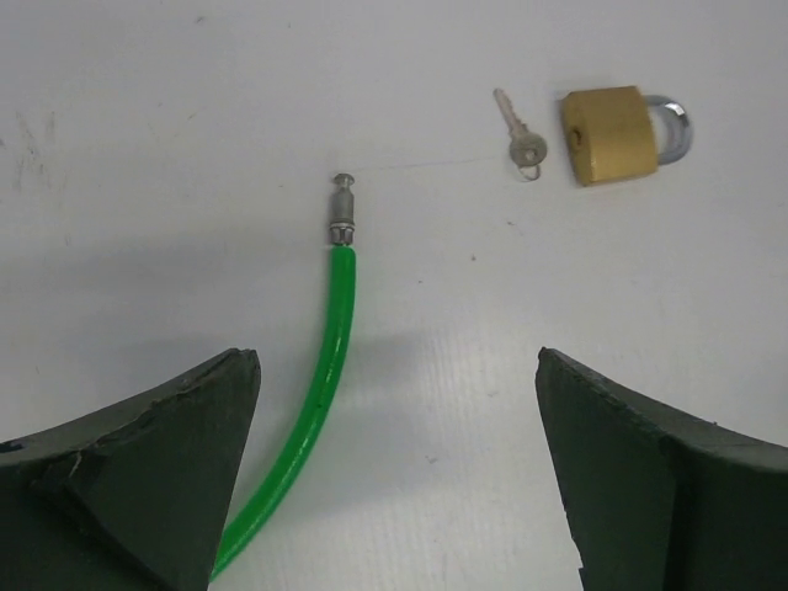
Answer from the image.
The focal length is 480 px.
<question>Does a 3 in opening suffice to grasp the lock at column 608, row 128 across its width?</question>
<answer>yes</answer>
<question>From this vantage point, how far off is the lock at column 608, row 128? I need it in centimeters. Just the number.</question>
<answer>23.9</answer>
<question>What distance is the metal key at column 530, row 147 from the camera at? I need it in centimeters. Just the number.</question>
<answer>24.6</answer>
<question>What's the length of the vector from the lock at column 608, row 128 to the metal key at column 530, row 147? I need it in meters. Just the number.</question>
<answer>0.039</answer>
